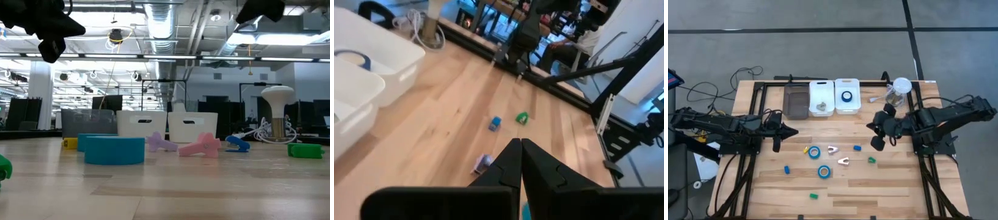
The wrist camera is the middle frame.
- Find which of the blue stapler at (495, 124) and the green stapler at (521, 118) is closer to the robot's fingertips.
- The blue stapler
